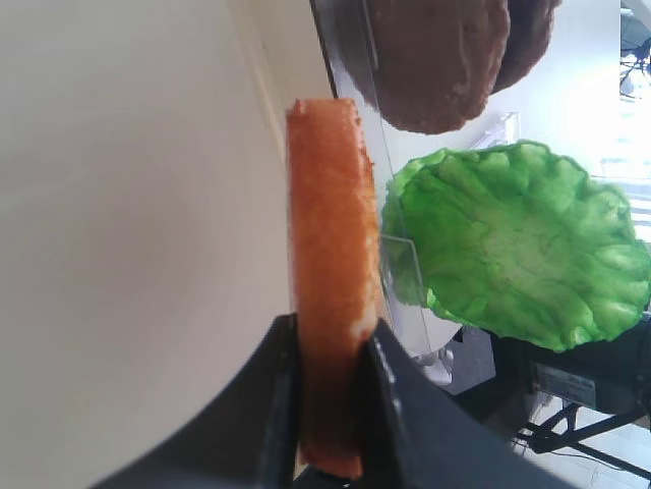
distance from the spot at 19,396 to the spot at 426,119, in inches? A rough figure will do.
7
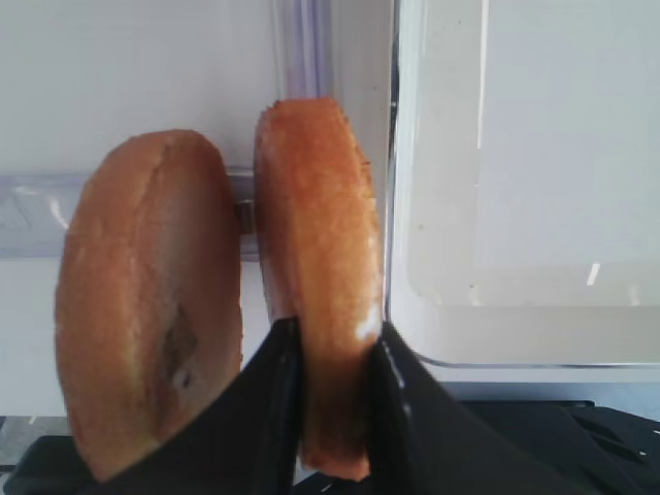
distance from the spot at 575,220 to the spot at 109,278, in inches? A rough figure will do.
6
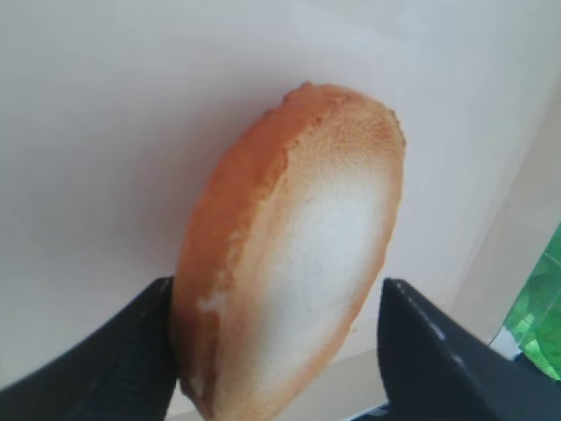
distance from the spot at 501,192 to the spot at 325,152, in inches? A rough figure will do.
6
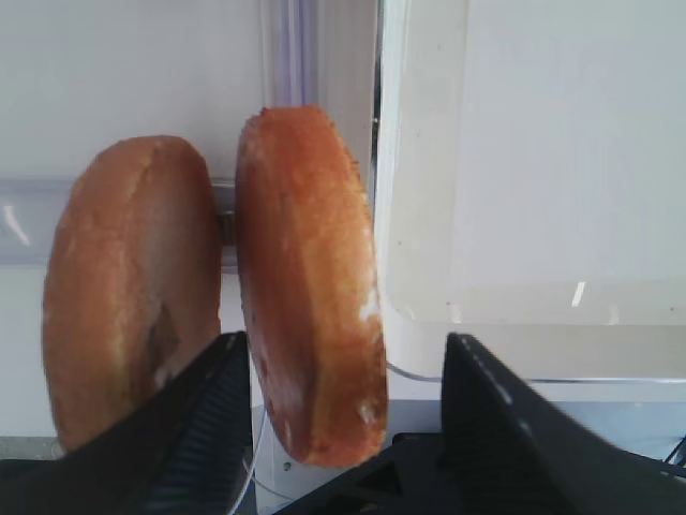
distance from the spot at 97,475 to the spot at 636,93, in inches? A rough figure will do.
7
